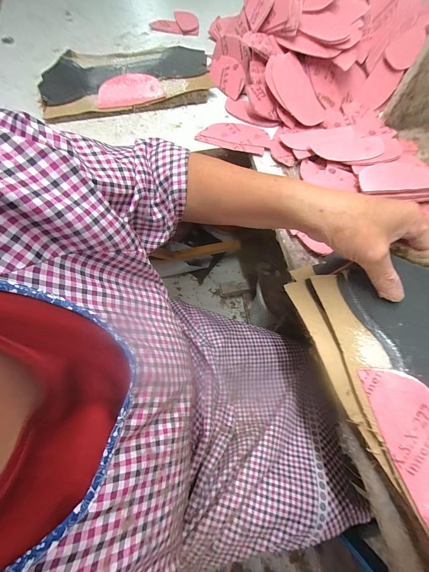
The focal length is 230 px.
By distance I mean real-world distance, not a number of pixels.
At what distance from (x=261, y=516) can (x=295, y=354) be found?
0.299m

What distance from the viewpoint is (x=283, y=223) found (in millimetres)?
247

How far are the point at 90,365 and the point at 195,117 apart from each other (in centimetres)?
52.7

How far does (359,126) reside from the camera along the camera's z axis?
17.44 inches

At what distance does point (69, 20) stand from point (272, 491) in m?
1.244

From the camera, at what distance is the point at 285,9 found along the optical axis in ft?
1.388

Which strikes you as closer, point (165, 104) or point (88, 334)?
point (88, 334)

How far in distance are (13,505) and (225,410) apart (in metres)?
0.334

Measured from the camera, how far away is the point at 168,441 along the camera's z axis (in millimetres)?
223

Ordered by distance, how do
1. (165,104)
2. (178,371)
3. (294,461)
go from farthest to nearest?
(165,104) > (294,461) > (178,371)

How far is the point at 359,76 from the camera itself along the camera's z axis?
1.538 feet

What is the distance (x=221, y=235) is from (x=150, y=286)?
3.291 feet

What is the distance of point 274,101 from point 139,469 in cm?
60.0

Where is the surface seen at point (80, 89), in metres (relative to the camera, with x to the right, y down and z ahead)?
(-0.282, -0.413, 0.487)

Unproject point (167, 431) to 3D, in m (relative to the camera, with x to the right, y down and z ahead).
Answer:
(-0.047, 0.144, 0.228)

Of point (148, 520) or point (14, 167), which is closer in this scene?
point (14, 167)

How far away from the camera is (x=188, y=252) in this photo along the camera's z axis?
966 mm

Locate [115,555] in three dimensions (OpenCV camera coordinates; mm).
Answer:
(-70, 190, 163)

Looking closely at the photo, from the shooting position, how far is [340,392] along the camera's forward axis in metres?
0.255

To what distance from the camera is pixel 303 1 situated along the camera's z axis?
1.446 ft

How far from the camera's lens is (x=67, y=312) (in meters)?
0.191

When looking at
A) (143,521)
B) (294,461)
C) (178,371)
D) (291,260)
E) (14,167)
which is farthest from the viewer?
(294,461)
